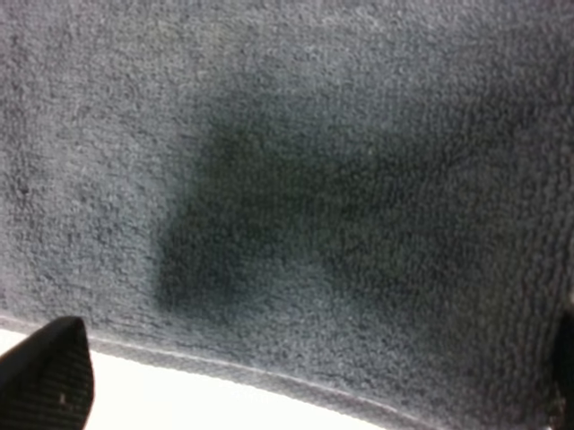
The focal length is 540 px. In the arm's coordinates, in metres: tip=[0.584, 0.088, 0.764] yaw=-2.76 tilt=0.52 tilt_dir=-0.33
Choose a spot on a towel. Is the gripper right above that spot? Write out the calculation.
Towel: at (296, 179)
Where the gripper would land: (308, 348)
Offset right in the picture ≈ -0.003 m
Offset up in the picture ≈ 0.038 m
Picture right, in the arm's axes = (cos(yaw), sin(yaw)) = (cos(-2.76), sin(-2.76)) = (-0.928, -0.372)
Picture up, in the arm's axes = (-sin(yaw), cos(yaw)) = (0.372, -0.928)
Move = offset right * picture right + offset up * picture up = -0.003 * (-0.928, -0.372) + 0.038 * (0.372, -0.928) = (0.017, -0.034) m
Target = tip + move = (0.584, 0.088) + (0.017, -0.034) = (0.601, 0.054) m
Length of the move = sqrt(0.017^2 + (-0.034)^2) = 0.038 m
Lined up (within 0.02 m)? 0.038 >= 0.02, so no
